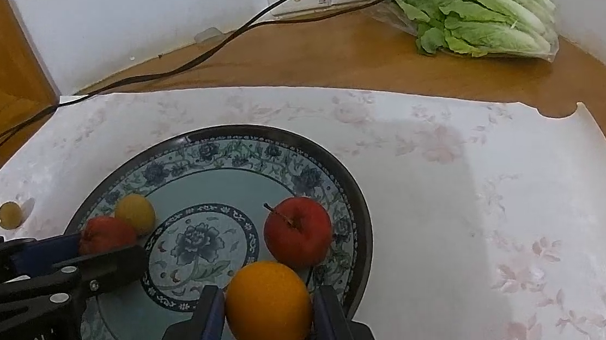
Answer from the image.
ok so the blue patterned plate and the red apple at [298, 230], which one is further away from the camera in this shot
blue patterned plate
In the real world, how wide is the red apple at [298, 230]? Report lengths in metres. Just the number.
0.029
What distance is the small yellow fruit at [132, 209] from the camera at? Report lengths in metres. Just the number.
0.176
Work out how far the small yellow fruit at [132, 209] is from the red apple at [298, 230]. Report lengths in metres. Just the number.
0.097
